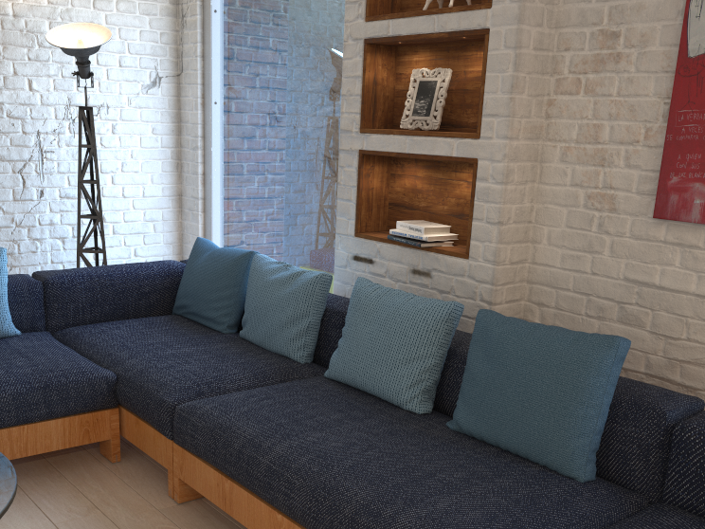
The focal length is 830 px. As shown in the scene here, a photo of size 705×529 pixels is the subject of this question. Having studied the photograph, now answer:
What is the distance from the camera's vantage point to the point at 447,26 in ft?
10.6

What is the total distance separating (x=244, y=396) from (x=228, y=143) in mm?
2410

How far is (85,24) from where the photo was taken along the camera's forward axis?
14.7ft

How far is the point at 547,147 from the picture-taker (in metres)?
3.11

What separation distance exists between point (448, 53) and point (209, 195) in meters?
2.10

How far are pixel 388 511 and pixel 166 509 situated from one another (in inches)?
45.1

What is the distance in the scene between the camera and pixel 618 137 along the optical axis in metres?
2.89

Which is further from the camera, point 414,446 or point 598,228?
point 598,228

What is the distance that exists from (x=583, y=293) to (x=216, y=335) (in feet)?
5.41

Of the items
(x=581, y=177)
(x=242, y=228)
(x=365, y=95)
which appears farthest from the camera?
(x=242, y=228)

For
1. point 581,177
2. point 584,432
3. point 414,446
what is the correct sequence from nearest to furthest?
point 584,432
point 414,446
point 581,177

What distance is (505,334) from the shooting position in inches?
101

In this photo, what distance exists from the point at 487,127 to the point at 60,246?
9.32ft

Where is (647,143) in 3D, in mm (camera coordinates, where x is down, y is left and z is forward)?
(-381, -954, 2804)

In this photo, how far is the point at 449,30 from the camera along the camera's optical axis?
3.22m

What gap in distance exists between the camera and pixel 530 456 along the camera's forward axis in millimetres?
2410

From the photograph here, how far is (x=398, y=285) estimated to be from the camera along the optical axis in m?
3.51

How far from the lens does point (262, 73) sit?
15.3ft

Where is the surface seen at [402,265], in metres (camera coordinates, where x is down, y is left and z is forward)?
(0.01, -0.21, 3.49)

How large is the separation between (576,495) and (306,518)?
750 millimetres

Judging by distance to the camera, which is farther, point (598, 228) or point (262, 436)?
point (598, 228)

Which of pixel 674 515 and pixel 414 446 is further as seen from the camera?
pixel 414 446

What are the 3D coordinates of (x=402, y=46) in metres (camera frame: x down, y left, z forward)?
(-0.90, -0.21, 3.66)
